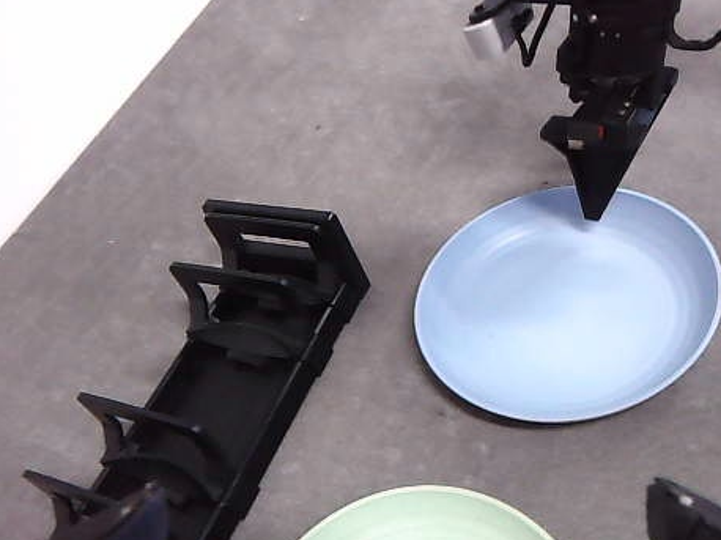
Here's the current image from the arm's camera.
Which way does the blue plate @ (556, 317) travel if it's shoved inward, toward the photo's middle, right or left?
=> Left
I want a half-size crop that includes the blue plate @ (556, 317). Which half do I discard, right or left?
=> Left
